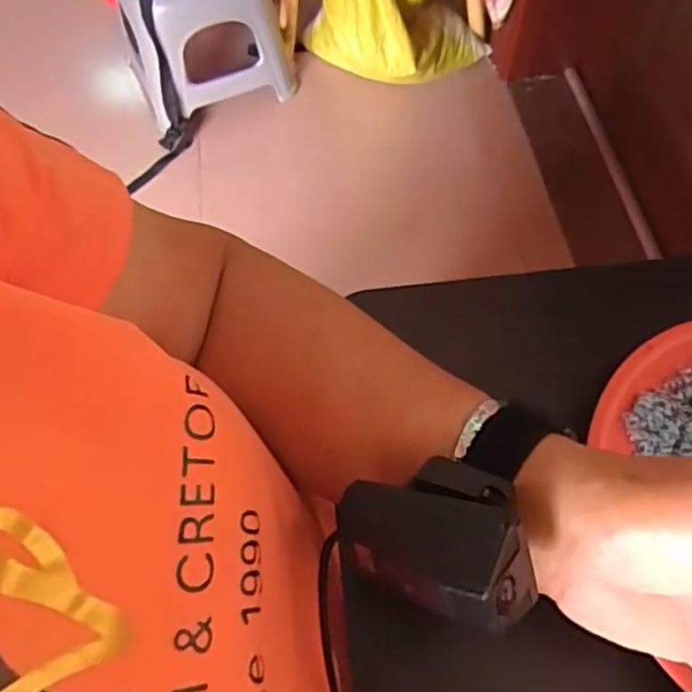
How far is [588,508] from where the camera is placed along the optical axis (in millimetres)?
234

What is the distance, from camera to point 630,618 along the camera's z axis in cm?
24.5

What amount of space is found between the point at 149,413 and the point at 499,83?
144.2 cm

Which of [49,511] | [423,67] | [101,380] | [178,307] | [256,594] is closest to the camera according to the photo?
[49,511]

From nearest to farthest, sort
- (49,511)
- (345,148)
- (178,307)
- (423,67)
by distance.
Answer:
(49,511) → (178,307) → (423,67) → (345,148)

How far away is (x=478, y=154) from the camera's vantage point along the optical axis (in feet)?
4.846

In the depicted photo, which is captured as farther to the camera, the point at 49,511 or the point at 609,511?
the point at 609,511

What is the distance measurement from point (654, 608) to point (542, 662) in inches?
5.56

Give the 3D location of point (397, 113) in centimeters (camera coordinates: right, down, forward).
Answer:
(12.4, -54.9, 149.3)

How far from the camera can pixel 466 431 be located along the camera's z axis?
267mm

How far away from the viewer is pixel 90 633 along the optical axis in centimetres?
19.0

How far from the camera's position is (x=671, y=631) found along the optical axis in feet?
0.814

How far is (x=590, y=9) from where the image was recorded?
1.364m

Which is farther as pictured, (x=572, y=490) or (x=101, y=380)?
(x=572, y=490)

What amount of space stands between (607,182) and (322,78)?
27.33 inches

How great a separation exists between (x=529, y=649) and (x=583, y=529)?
160 mm

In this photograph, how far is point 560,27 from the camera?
142.8 cm

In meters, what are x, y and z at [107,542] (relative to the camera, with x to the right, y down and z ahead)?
(-0.066, 0.053, 0.202)

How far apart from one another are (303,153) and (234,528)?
144.0 cm

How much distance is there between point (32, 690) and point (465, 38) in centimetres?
152.2

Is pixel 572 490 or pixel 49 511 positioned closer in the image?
pixel 49 511

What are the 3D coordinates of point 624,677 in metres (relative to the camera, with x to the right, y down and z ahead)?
(0.140, 0.161, 0.353)

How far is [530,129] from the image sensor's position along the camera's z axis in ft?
4.818
